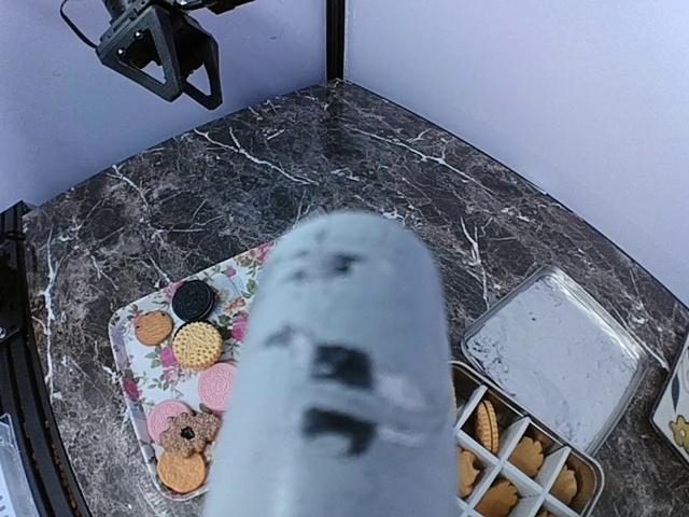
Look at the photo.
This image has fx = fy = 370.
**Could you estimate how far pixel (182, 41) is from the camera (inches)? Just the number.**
11.9

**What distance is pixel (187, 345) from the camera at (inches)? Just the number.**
12.3

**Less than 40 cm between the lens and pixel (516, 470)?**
yes

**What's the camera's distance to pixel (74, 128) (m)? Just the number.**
0.498

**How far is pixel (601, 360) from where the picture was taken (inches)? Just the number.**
12.9

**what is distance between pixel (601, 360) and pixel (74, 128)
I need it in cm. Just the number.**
83.5

